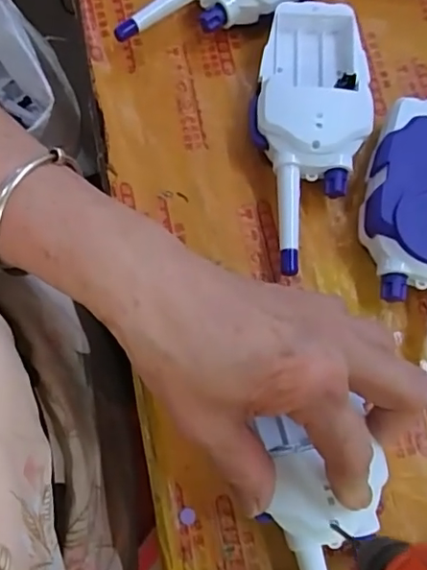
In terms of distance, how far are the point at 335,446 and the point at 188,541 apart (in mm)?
106

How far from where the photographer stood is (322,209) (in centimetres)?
33.0

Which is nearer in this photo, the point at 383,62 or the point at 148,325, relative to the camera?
the point at 148,325

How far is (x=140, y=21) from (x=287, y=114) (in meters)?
0.12

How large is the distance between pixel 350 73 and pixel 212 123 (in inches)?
3.33

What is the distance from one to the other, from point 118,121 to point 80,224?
0.483ft

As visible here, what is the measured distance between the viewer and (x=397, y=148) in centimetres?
30.9

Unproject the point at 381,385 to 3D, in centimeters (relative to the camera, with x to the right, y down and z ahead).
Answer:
(6.6, 4.0, 22.5)

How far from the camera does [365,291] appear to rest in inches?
12.47

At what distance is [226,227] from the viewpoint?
1.070 feet

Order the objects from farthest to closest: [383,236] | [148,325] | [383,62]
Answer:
[383,62], [383,236], [148,325]

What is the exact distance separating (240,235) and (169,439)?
0.12 meters

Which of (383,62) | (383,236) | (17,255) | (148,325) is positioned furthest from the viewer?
(383,62)

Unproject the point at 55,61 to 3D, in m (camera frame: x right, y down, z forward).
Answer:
(-0.131, -0.181, 0.436)

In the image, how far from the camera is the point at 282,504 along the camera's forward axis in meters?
0.26

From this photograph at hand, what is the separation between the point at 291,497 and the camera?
25.5 cm

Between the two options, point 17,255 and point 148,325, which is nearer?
point 148,325

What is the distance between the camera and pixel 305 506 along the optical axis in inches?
9.95

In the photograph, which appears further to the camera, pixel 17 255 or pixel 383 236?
pixel 383 236

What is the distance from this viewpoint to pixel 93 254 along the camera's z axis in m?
0.21

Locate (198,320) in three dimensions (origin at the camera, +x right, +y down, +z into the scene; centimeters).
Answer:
(-0.7, 1.3, 20.6)

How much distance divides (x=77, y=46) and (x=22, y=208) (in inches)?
9.97

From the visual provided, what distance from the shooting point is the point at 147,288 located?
0.21m
